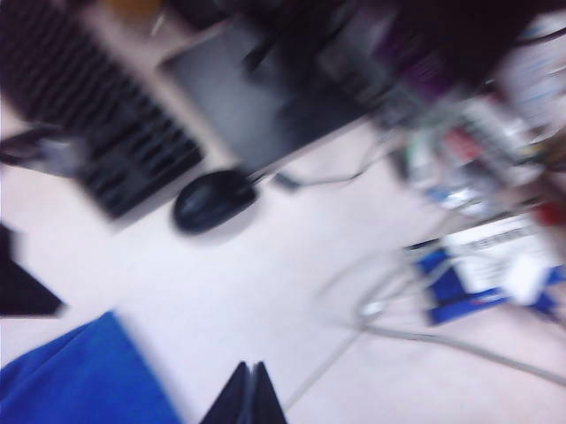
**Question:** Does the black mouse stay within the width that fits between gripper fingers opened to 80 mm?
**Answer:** yep

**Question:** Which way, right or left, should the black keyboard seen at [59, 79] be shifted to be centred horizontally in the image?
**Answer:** right

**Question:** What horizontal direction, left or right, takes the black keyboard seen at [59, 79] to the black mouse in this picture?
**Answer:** right

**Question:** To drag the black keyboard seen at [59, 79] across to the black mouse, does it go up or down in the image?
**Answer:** down

